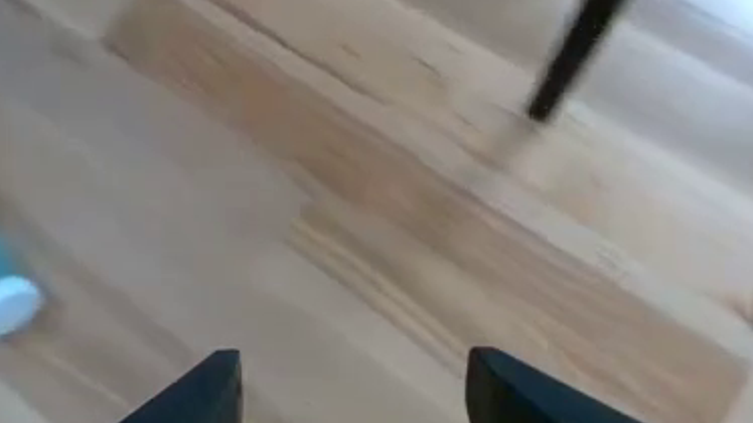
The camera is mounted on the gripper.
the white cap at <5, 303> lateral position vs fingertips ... left 5 inches
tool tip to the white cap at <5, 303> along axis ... 5 inches
